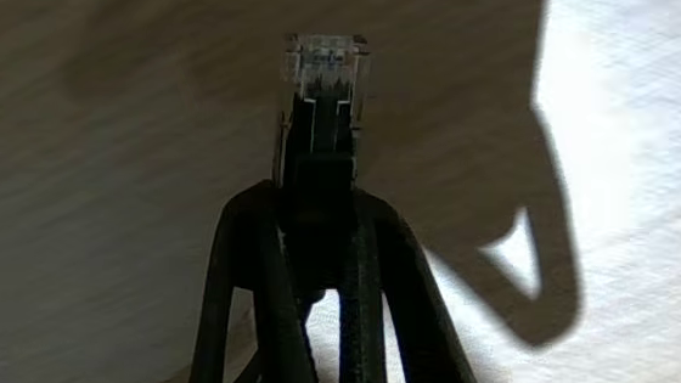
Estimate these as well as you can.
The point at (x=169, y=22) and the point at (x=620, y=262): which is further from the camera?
the point at (x=620, y=262)
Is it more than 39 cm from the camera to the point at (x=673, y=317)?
no
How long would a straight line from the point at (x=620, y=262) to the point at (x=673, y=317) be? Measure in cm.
1.8 cm
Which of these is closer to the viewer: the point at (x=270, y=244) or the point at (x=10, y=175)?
the point at (x=270, y=244)
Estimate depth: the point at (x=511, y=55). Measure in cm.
14.4 cm
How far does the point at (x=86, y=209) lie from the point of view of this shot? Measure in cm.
14.6 cm
